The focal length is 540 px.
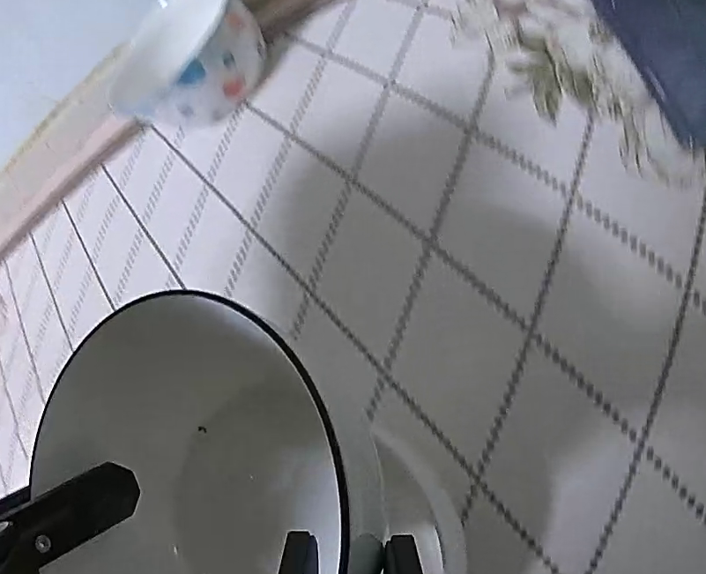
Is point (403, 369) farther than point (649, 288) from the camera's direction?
Yes

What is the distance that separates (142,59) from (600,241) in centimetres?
32.8

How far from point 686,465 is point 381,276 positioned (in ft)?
0.494

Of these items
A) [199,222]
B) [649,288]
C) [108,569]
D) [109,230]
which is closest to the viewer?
[108,569]

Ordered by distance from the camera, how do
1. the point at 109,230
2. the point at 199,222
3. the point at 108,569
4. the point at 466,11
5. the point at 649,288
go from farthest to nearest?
the point at 109,230, the point at 199,222, the point at 466,11, the point at 649,288, the point at 108,569

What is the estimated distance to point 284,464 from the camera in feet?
0.505

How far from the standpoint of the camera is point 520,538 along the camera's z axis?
0.179 metres

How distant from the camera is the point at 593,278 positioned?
19.6 centimetres

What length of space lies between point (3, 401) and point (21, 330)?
0.071 metres

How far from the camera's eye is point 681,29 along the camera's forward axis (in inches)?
7.09

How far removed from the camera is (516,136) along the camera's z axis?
23.2 cm

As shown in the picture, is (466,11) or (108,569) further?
(466,11)

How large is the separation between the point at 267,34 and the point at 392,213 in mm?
198

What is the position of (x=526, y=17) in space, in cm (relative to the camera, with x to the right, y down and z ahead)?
(8.8, -14.5, 25.0)

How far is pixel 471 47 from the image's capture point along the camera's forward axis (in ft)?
0.858

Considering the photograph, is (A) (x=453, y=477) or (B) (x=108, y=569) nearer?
(B) (x=108, y=569)

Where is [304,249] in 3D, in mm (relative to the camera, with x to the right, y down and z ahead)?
(-24, -19, 276)

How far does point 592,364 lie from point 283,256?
0.532 ft

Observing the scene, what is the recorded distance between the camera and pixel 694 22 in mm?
177

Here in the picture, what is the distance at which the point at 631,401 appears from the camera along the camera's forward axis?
175 mm

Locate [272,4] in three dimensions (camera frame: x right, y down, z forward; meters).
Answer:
(-0.058, -0.217, 0.371)

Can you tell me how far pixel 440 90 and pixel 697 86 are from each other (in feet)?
0.414

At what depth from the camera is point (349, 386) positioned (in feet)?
0.779
